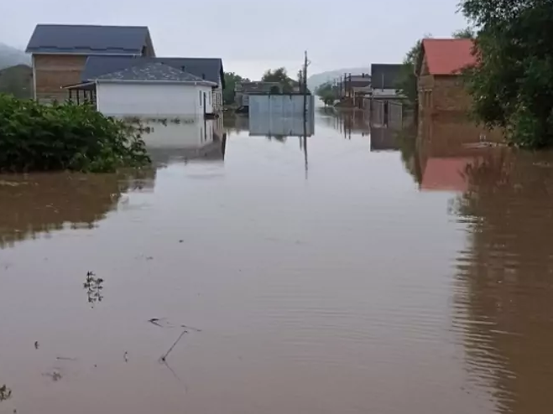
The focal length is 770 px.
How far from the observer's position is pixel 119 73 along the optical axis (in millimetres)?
44056

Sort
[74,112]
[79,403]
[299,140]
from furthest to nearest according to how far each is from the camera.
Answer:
[299,140]
[74,112]
[79,403]

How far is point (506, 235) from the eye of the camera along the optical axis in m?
9.41

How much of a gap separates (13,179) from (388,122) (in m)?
31.7

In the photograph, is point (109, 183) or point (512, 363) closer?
point (512, 363)

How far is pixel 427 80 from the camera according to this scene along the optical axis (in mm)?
46592

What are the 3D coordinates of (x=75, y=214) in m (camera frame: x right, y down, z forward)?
(-2.86, 0.11, 11.01)

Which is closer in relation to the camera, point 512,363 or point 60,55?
point 512,363

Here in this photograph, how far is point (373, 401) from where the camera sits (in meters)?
4.63

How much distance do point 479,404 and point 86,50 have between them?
60.7 meters

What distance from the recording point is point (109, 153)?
16052mm

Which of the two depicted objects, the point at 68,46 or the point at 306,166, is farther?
the point at 68,46

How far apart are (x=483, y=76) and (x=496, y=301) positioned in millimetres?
18462

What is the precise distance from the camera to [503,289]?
708cm

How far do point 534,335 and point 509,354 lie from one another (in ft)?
1.68

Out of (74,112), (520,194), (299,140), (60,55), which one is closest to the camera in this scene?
(520,194)

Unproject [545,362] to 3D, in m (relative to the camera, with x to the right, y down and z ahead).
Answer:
(1.85, 1.07, 5.25)

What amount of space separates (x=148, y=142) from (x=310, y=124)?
1770 centimetres

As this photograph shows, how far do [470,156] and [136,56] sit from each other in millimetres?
42619

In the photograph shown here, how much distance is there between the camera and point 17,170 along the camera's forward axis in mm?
15645

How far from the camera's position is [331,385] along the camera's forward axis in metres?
4.87

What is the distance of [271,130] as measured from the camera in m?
35.7

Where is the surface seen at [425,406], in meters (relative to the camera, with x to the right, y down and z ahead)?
(0.89, 1.19, 4.58)
